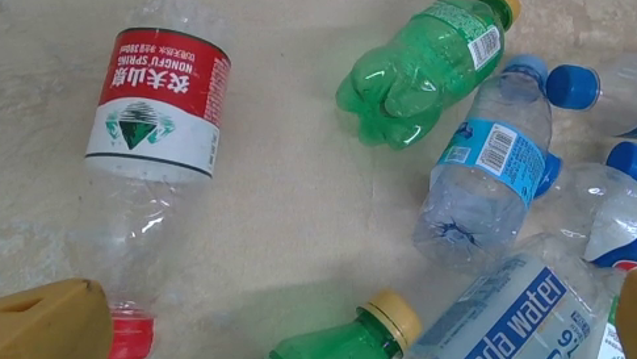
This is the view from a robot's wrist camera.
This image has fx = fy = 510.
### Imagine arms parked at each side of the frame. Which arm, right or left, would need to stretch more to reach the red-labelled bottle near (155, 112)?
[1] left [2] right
2

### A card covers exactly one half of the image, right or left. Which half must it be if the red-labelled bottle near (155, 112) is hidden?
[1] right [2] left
2

